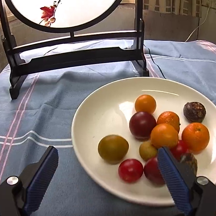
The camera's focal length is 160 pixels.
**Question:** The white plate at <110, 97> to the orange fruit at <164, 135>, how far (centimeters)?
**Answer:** around 15 centimeters

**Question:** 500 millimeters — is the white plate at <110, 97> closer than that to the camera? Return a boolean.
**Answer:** true

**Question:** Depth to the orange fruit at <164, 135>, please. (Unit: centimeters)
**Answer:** around 19 centimeters

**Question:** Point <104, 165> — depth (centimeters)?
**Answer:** around 21 centimeters

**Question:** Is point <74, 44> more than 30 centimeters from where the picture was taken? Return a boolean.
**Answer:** true

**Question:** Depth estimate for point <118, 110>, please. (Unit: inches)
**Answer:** around 12 inches

